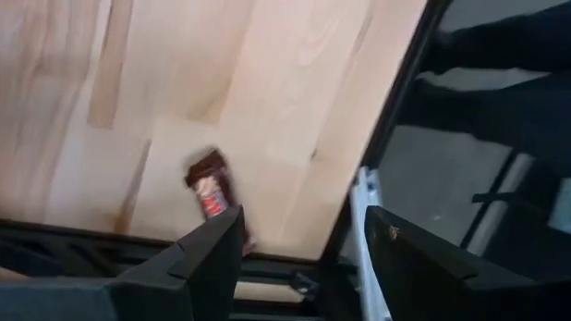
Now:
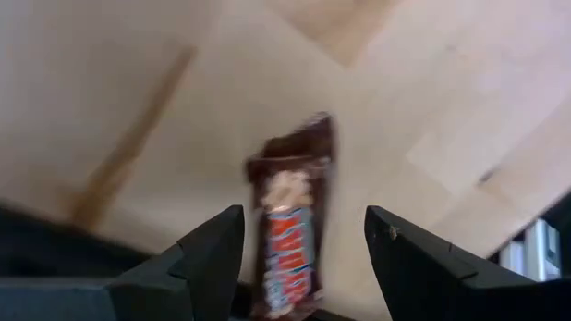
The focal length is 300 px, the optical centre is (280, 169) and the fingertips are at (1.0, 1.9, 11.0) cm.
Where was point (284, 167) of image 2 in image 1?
[201, 176]
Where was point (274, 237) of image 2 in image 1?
[206, 209]
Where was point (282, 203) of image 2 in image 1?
[205, 191]
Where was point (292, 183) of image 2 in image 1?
[207, 182]
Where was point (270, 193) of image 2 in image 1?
[198, 189]
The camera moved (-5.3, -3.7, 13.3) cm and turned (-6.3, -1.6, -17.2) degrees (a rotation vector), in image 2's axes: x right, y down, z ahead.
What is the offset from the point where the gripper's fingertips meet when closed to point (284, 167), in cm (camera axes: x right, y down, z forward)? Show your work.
Match in image 1: (201, 176)
Lens distortion: small
Without the rotation = (201, 176) rotated by (6.3, 1.6, 17.2) degrees = (216, 121)
Parallax in x = 216 - 284 = -68 px
Pixels from centre = 216 - 280 = -64 px
Depth = (focal length * move right - pixels from centre * move ahead) / parallax = (300 * (-5.3) - (-64) * 13.3) / (-68) = (-1590 - (-851.2)) / (-68) = -738.8 / (-68) = 10.9 cm
Right of the camera = (x - centre x) * depth / focal length = (284 - 280) * 10.9 / 300 = 0.1 cm
Down from the camera = (y - centre y) * depth / focal length = (167 - 169) * 10.9 / 300 = -0.1 cm
Offset = (right, down, depth) - fingertips = (0.1, -0.1, 10.9) - (1.0, 1.9, 11.0) = (-0.9, -2.0, -0.1) cm
Would closing now pinch that exact spot? no
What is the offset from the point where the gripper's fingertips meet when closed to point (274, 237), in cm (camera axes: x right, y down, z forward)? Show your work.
Match in image 1: (206, 209)
Lens distortion: small
Without the rotation = (206, 209) rotated by (6.3, 1.6, 17.2) degrees = (212, 154)
Parallax in y = 154 - 237 = -83 px
Pixels from centre = 154 - 169 = -15 px
Depth = (focal length * move down - pixels from centre * move ahead) / parallax = (300 * (-3.7) - (-15) * 13.3) / (-83) = (-1110 - (-199.5)) / (-83) = -910.5 / (-83) = 11.0 cm
Right of the camera = (x - centre x) * depth / focal length = (274 - 280) * 11.0 / 300 = -0.2 cm
Down from the camera = (y - centre y) * depth / focal length = (237 - 169) * 11.0 / 300 = 2.5 cm
Offset = (right, down, depth) - fingertips = (-0.2, 2.5, 11.0) - (1.0, 1.9, 11.0) = (-1.2, 0.6, 0.0) cm
Would closing now pinch that exact spot? yes
